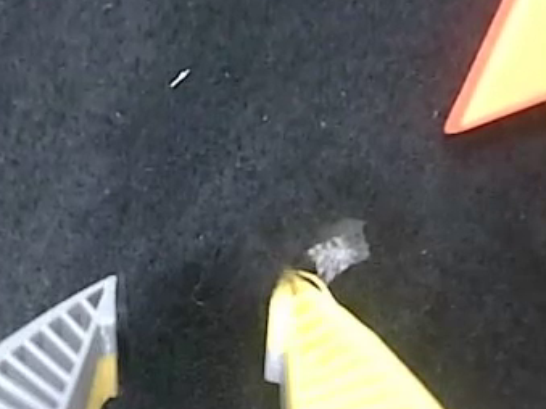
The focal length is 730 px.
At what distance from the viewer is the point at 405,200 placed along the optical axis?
146 mm

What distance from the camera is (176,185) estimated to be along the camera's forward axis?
5.56 inches

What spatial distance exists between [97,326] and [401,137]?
0.228ft

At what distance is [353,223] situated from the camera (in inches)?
5.72

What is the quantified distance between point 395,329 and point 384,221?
2.1cm

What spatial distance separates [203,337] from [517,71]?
0.248 ft

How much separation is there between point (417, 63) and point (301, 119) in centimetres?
2.5

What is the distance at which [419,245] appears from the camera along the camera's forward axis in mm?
147

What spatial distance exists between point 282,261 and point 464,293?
3.5 centimetres

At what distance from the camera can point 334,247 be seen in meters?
0.14

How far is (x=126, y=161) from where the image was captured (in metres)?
0.14

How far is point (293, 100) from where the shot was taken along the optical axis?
0.14 m

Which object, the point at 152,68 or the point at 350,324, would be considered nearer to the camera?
the point at 350,324

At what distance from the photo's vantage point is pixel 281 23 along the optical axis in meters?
0.14

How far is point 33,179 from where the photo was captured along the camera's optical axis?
0.14m

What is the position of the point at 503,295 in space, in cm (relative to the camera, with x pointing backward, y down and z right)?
(-14.8, 1.7, 4.3)

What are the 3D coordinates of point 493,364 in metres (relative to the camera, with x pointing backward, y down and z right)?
(-0.148, 0.030, 0.041)

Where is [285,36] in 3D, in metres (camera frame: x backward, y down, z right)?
(-0.145, -0.033, 0.002)

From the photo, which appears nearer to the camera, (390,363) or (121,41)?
(390,363)

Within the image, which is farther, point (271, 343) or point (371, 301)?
point (371, 301)

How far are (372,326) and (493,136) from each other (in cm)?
4.3
